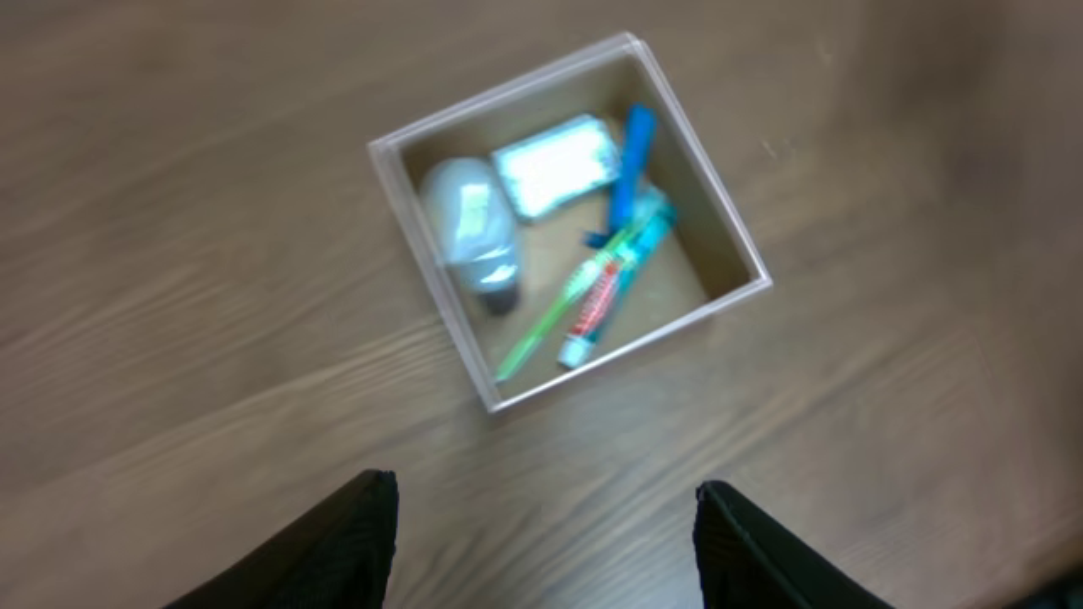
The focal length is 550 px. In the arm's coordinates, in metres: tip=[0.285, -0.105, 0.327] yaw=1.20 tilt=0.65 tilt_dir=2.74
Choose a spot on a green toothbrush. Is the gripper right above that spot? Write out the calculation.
Green toothbrush: at (540, 335)
Going straight down, the gripper lands at: (530, 434)
Gap right in the image ≈ 0.008 m
Gap up in the image ≈ 0.077 m
Image right, in the arm's axes = (cos(yaw), sin(yaw)) = (cos(1.20), sin(1.20)) = (0.362, 0.932)
Image up, in the arm's axes = (-sin(yaw), cos(yaw)) = (-0.932, 0.362)
Move = gap right · image right + gap up · image up = 0.008 · (0.362, 0.932) + 0.077 · (-0.932, 0.362) = (-0.069, 0.035) m
Target = tip + move = (0.285, -0.105) + (-0.069, 0.035) = (0.216, -0.070) m
Length of the move = √((-0.069)² + 0.035²) = 0.077 m
Lined up (within 0.02 m)? 0.077 ≥ 0.02, so no
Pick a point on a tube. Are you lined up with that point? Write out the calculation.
Tube: at (604, 291)
Going straight down, the gripper lands at: (530, 434)
Gap right in the image ≈ 0.056 m
Gap up in the image ≈ 0.108 m
Image right, in the arm's axes = (cos(yaw), sin(yaw)) = (cos(1.20), sin(1.20)) = (0.362, 0.932)
Image up, in the arm's axes = (-sin(yaw), cos(yaw)) = (-0.932, 0.362)
Move = gap right · image right + gap up · image up = 0.056 · (0.362, 0.932) + 0.108 · (-0.932, 0.362) = (-0.080, 0.091) m
Target = tip + move = (0.285, -0.105) + (-0.080, 0.091) = (0.205, -0.014) m
Length of the move = √((-0.080)² + 0.091²) = 0.121 m
Lined up (within 0.02 m)? 0.121 ≥ 0.02, so no
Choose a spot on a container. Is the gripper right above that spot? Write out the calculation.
Container: at (423, 254)
Going straight down, the gripper lands at: (530, 434)
Gap right in the image ≈ -0.069 m
Gap up in the image ≈ 0.115 m
Image right, in the arm's axes = (cos(yaw), sin(yaw)) = (cos(1.20), sin(1.20)) = (0.362, 0.932)
Image up, in the arm's axes = (-sin(yaw), cos(yaw)) = (-0.932, 0.362)
Move = gap right · image right + gap up · image up = -0.069 · (0.362, 0.932) + 0.115 · (-0.932, 0.362) = (-0.132, -0.023) m
Target = tip + move = (0.285, -0.105) + (-0.132, -0.023) = (0.153, -0.128) m
Length of the move = √((-0.132)² + (-0.023)²) = 0.134 m
Lined up (within 0.02 m)? 0.134 ≥ 0.02, so no
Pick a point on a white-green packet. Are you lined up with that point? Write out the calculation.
White-green packet: at (555, 166)
Going straight down, the gripper lands at: (530, 434)
Gap right in the image ≈ 0.018 m
Gap up in the image ≈ 0.208 m
Image right, in the arm's axes = (cos(yaw), sin(yaw)) = (cos(1.20), sin(1.20)) = (0.362, 0.932)
Image up, in the arm's axes = (-sin(yaw), cos(yaw)) = (-0.932, 0.362)
Move = gap right · image right + gap up · image up = 0.018 · (0.362, 0.932) + 0.208 · (-0.932, 0.362) = (-0.187, 0.092) m
Target = tip + move = (0.285, -0.105) + (-0.187, 0.092) = (0.098, -0.013) m
Length of the move = √((-0.187)² + 0.092²) = 0.208 m
Lined up (within 0.02 m)? 0.208 ≥ 0.02, so no
